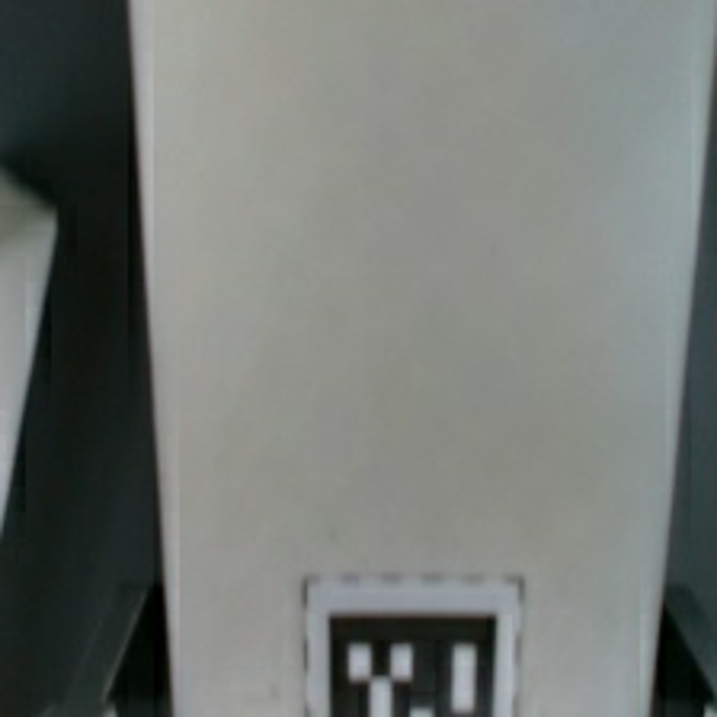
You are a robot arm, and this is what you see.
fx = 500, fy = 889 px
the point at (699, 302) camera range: 14 cm.
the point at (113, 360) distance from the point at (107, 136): 4 cm.
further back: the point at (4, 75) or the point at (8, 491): The point at (8, 491).
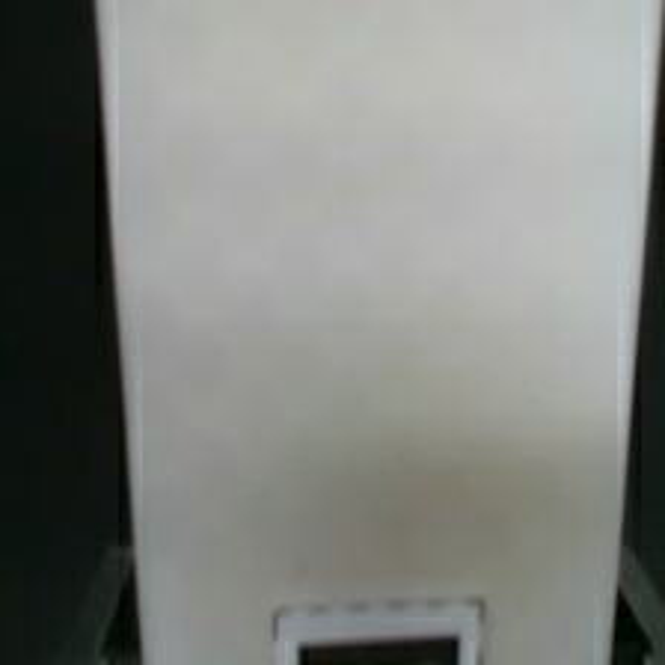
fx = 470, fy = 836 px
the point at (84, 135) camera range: 20 cm.
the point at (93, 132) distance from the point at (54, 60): 2 cm.
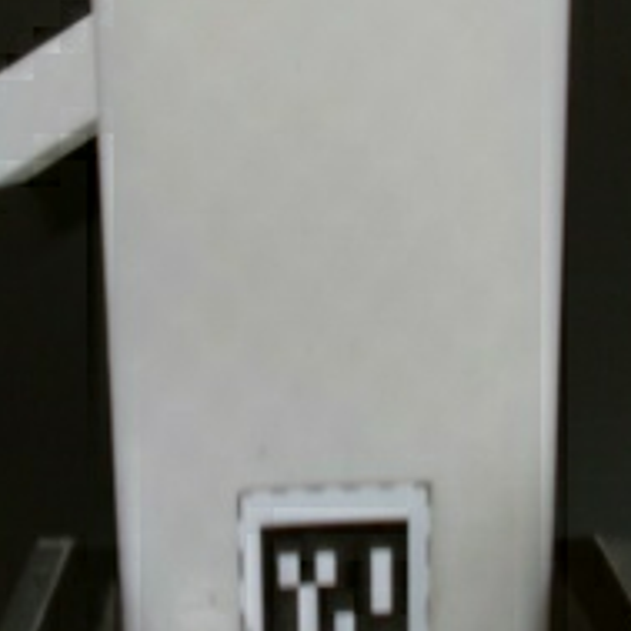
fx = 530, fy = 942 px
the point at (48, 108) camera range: 20 cm.
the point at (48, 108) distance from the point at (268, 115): 16 cm.
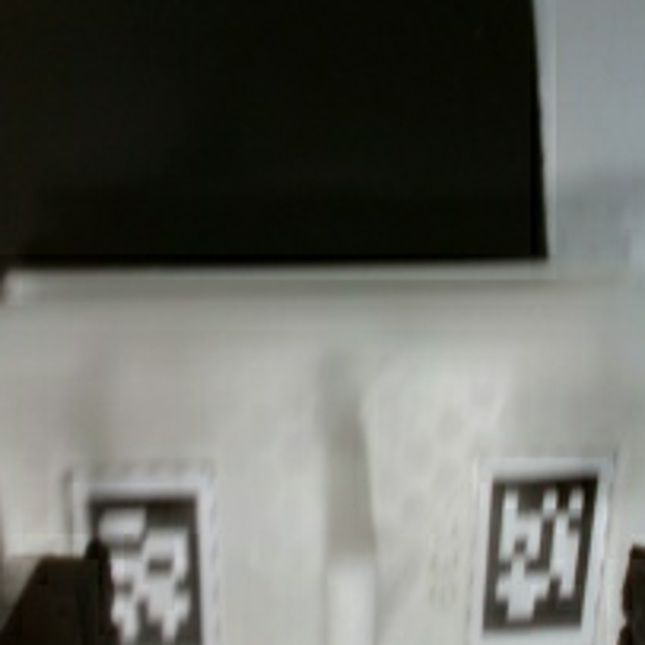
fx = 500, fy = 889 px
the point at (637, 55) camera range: 9 cm.
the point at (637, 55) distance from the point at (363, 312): 6 cm.
